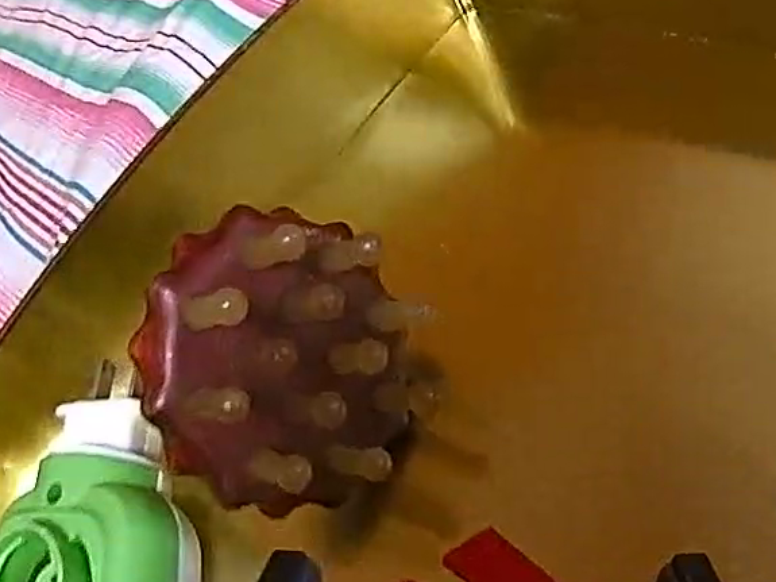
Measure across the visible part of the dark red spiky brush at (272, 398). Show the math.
Real size ≈ 5.6 cm
Opposite edges: (247, 507), (315, 222)
Size in pixels = √((315 - 247)² + (507 - 222)²) = 293 px
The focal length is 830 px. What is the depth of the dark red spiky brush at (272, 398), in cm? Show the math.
Depth = focal length × real size / size in pixels = 830 × 5.6 / 293 = 15.9 cm
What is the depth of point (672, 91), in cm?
22.1
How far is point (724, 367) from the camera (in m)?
0.176
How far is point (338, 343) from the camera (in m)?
0.157
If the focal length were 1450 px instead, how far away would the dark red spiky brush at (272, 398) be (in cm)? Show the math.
Depth = focal length × real size / size in pixels = 1450 × 5.6 / 293 = 27.7 cm
